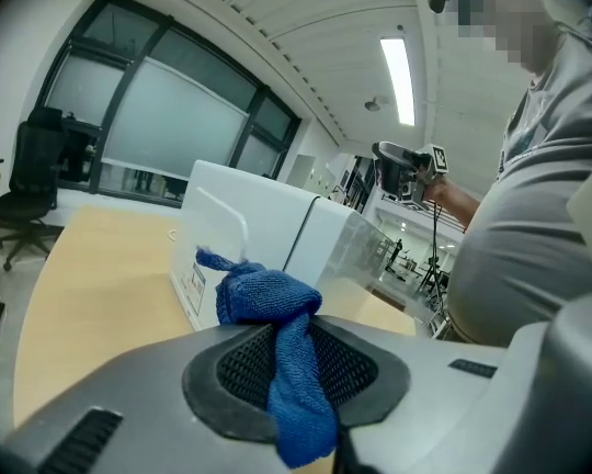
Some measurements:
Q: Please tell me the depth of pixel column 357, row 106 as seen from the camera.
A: around 230 centimeters
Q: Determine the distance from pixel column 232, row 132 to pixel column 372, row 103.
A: around 202 centimeters
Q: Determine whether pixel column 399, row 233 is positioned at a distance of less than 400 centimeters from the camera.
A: no
